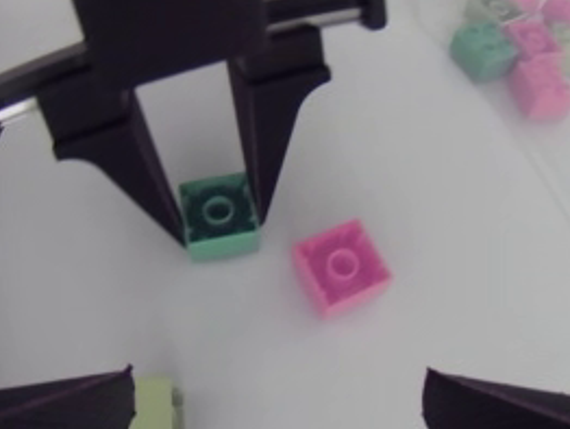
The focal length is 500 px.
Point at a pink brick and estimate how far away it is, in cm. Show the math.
Pixel: (344, 277)
Endpoints: (322, 233), (358, 305)
Span in the image = √((358 - 322)² + (305 - 233)²) = 80 px
Actual span ≈ 3.5 cm
Depth = focal length × actual span / span in the image = 500 × 3.5 / 80 = 21.9 cm
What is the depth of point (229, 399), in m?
0.203
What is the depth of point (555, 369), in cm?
20.9
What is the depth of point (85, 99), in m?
0.154
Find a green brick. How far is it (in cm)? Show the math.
Pixel: (214, 197)
Endpoints: (213, 179), (226, 257)
Span in the image = √((226 - 213)² + (257 - 179)²) = 79 px
Actual span ≈ 3.6 cm
Depth = focal length × actual span / span in the image = 500 × 3.6 / 79 = 22.8 cm
